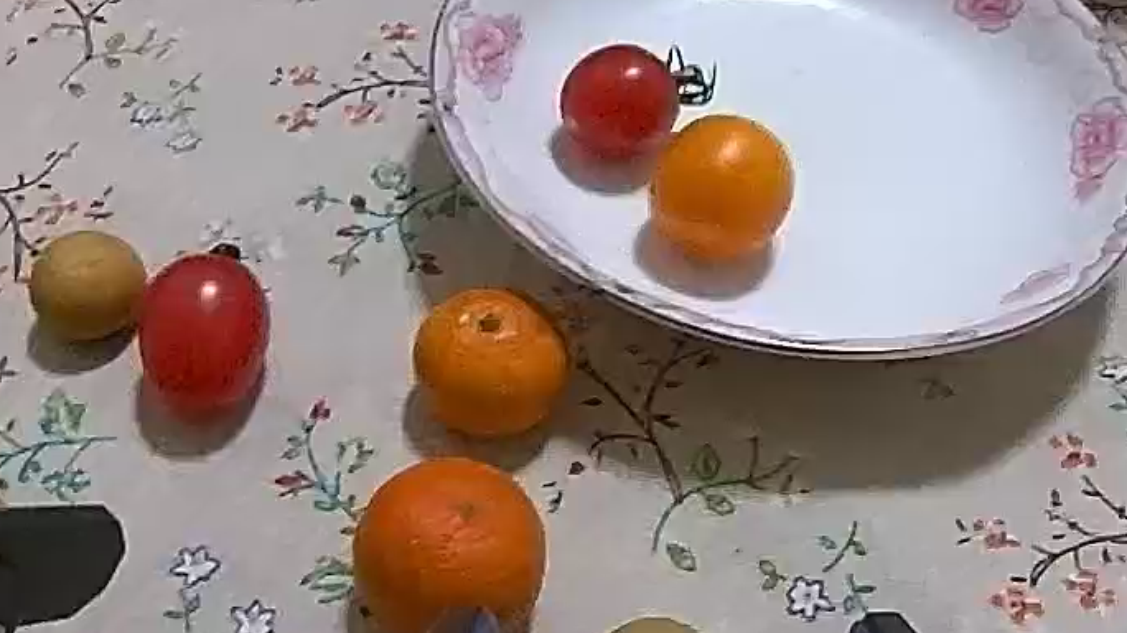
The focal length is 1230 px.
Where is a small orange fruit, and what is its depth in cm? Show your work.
Pixel: (722, 187)
Edge pixels: (687, 267), (750, 120)
Span in the image = √((750 - 687)² + (267 - 120)²) = 160 px
Real span ≈ 3.6 cm
Depth = focal length · real span / span in the image = 1230 · 3.6 / 160 = 27.7 cm
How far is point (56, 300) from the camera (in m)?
0.254
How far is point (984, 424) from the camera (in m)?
0.277
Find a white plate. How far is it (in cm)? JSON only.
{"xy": [1086, 261], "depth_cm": 26.8}
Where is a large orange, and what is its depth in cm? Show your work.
Pixel: (445, 544)
Edge pixels: (351, 565), (544, 531)
Span in the image = √((544 - 351)² + (565 - 531)²) = 196 px
Real span ≈ 3.7 cm
Depth = focal length · real span / span in the image = 1230 · 3.7 / 196 = 23.2 cm
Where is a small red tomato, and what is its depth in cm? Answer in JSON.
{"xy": [620, 99], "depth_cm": 29.5}
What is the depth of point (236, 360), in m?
0.249
